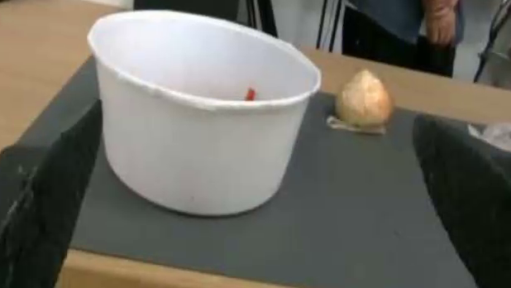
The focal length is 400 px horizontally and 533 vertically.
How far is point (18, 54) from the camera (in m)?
0.579
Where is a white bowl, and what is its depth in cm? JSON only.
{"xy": [205, 110], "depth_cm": 30.4}
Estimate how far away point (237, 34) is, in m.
0.500
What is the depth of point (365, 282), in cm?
33.0
